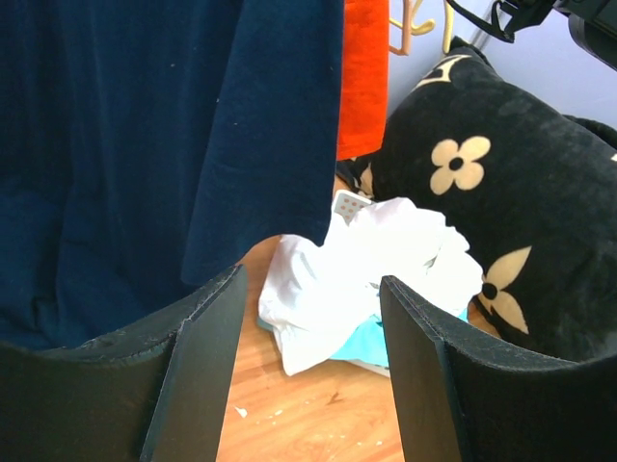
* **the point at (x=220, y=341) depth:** 11.0 centimeters
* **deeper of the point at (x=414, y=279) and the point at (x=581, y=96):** the point at (x=581, y=96)
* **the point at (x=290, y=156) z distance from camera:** 25.8 centimeters
